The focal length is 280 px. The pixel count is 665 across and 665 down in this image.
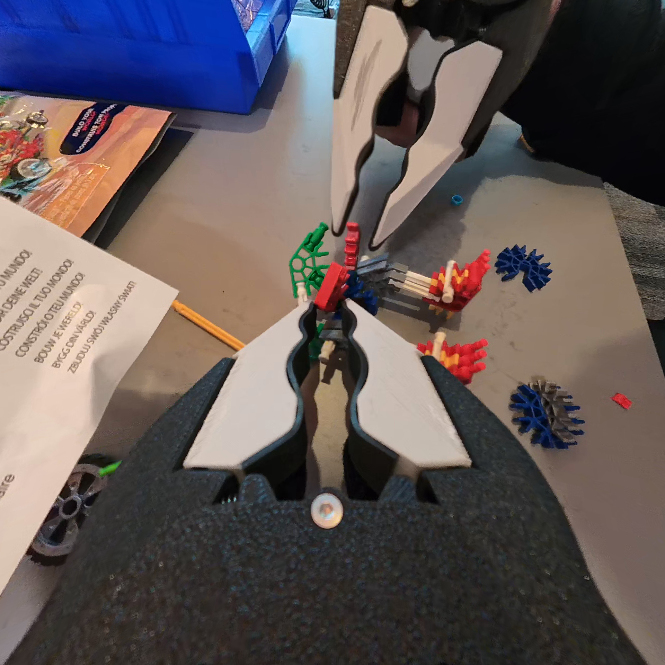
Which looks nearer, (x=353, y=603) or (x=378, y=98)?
(x=353, y=603)

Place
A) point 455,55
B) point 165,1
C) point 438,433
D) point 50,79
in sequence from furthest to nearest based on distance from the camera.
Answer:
point 50,79 > point 165,1 > point 455,55 > point 438,433

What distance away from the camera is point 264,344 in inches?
3.97

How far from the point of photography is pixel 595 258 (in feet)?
0.71

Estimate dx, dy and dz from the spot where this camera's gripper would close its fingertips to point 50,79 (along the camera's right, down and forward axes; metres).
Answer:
(-0.276, -0.231, 0.120)

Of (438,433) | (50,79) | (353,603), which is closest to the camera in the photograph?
(353,603)

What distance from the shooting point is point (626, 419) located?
0.547 ft

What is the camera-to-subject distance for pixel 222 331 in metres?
0.18

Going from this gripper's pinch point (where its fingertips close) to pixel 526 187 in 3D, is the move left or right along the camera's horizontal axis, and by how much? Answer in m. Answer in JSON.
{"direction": "right", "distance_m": 0.173}

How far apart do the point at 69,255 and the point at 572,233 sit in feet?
1.03

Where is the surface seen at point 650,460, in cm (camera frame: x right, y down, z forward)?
(18.0, 7.2, 15.8)

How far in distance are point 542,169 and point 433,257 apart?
0.516 feet

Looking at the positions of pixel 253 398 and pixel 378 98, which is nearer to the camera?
pixel 253 398

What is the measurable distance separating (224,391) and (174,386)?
4.29 inches

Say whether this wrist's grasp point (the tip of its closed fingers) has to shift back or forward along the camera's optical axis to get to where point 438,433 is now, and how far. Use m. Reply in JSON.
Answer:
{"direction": "back", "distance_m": 0.082}

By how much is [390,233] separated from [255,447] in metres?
0.14

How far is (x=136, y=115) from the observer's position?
23.6cm

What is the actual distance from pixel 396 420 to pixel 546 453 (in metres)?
0.14

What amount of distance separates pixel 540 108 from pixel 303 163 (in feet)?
0.66

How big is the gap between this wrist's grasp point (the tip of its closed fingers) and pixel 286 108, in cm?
25.8

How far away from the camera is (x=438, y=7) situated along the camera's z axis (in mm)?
131

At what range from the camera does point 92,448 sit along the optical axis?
153 millimetres

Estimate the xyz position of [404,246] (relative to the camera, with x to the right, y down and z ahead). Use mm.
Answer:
(56, -67, 217)

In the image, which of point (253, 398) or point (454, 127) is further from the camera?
point (454, 127)

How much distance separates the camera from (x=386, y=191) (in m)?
0.24

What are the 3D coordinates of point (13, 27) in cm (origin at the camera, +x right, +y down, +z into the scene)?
(-26.8, -25.6, 23.5)

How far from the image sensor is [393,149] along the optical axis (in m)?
0.26
